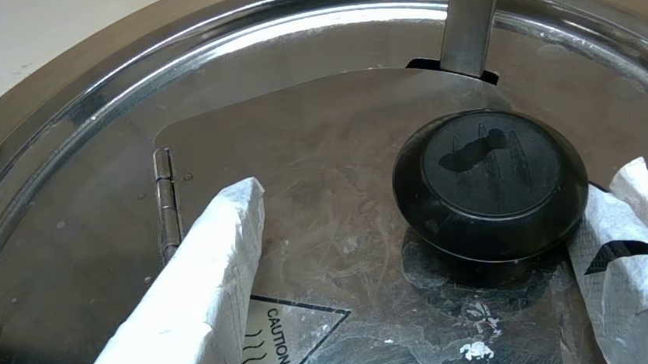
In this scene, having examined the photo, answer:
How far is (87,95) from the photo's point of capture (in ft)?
0.523

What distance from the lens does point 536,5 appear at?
6.03 inches

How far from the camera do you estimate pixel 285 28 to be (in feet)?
0.568

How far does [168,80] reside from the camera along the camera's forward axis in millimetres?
168

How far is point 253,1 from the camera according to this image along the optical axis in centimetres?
17.5

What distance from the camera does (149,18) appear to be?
180 mm

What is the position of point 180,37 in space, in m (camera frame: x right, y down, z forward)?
(-0.046, -0.047, 0.170)

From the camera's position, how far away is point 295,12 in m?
0.175

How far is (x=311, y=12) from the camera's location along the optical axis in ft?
0.574

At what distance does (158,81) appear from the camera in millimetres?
168
